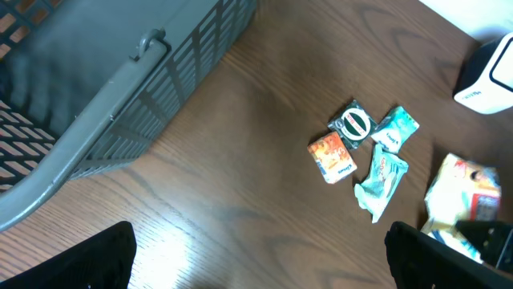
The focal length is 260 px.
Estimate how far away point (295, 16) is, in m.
0.48
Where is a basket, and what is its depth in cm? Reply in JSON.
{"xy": [88, 111], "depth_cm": 14.7}
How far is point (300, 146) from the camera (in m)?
0.46
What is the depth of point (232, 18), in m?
0.30
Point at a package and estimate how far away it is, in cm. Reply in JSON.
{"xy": [329, 151], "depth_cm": 43.0}
